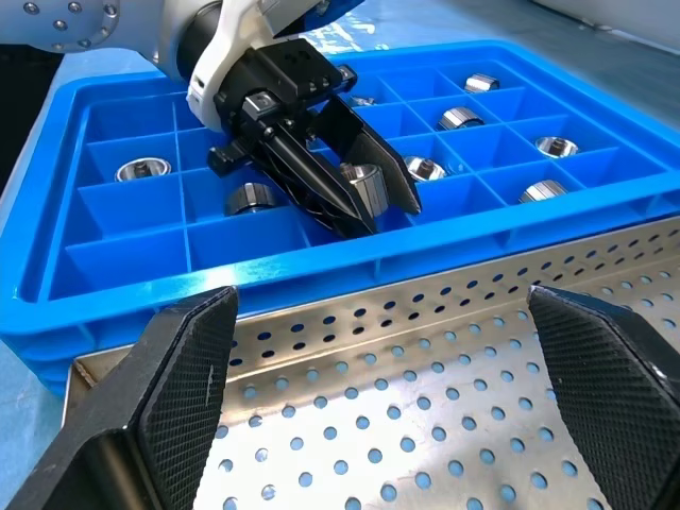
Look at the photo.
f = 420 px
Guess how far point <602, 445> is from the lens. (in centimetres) The depth is 7.4cm.
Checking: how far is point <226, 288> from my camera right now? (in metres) Its depth is about 0.097m.
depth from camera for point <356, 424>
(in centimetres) Around 18.0cm.
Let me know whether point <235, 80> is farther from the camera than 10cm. yes
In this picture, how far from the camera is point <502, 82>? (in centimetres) The depth is 37.0cm.
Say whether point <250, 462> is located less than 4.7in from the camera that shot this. no
